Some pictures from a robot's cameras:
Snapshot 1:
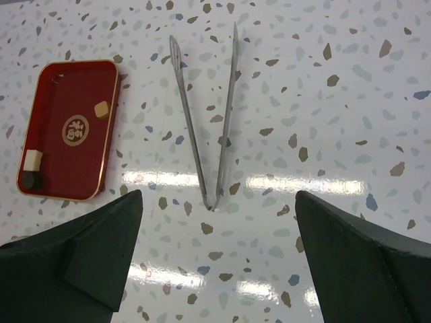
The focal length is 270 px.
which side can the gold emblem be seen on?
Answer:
left
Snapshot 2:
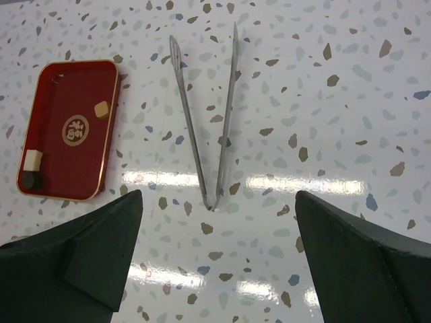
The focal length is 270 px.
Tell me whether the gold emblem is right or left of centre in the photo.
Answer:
left
